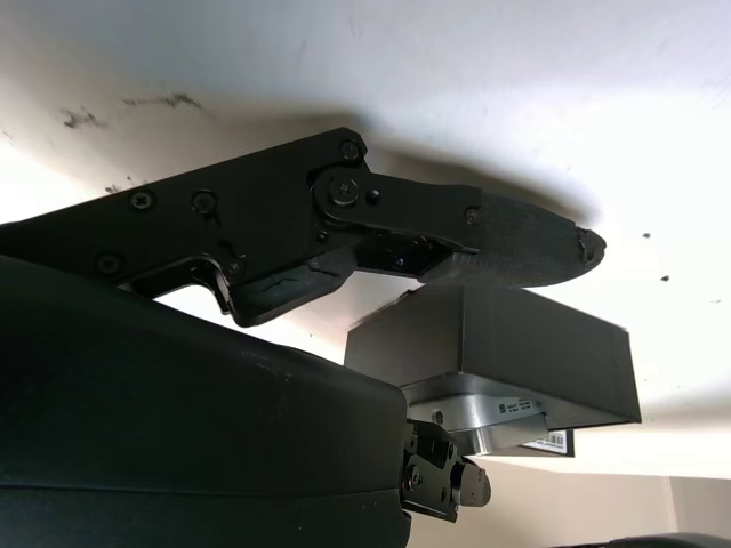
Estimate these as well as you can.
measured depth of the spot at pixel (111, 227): 6.9 cm
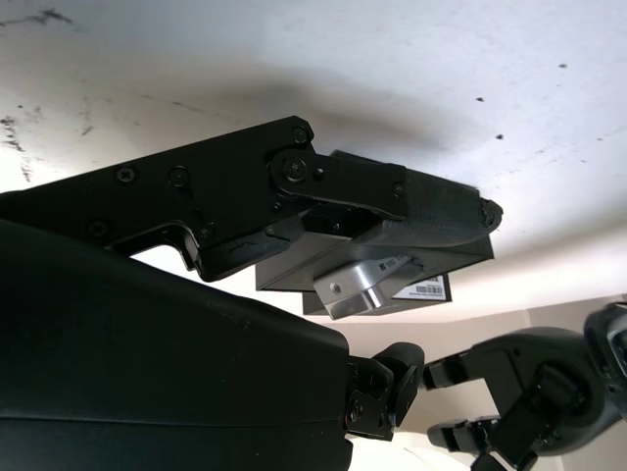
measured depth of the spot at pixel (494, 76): 11.6 cm
